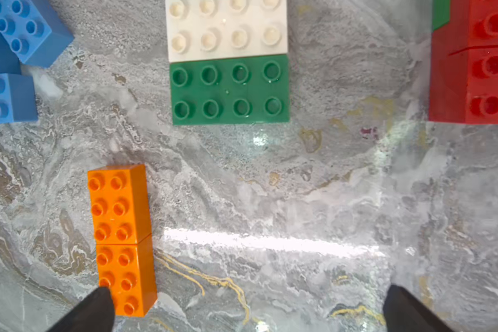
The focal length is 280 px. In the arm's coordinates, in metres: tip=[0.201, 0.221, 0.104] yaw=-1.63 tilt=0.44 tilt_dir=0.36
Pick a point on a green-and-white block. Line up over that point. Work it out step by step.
Green-and-white block: pixel (226, 15)
Where the gripper would land: (274, 215)
Offset right in the image ~ -0.022 m
Offset up in the image ~ 0.108 m
Image right, in the arm's axes = (cos(yaw), sin(yaw)) = (cos(-1.63), sin(-1.63)) = (-0.059, -0.998)
Image up, in the arm's axes = (-sin(yaw), cos(yaw)) = (0.998, -0.059)
Move = offset right * image right + offset up * image up = -0.022 * (-0.059, -0.998) + 0.108 * (0.998, -0.059) = (0.109, 0.016) m
Goal = tip + move = (0.201, 0.221) + (0.109, 0.016) = (0.310, 0.237) m
Distance to move = sqrt(0.109**2 + 0.016**2) = 0.110 m
Already lined up (within 0.02 m)? 0.110 >= 0.02, so no
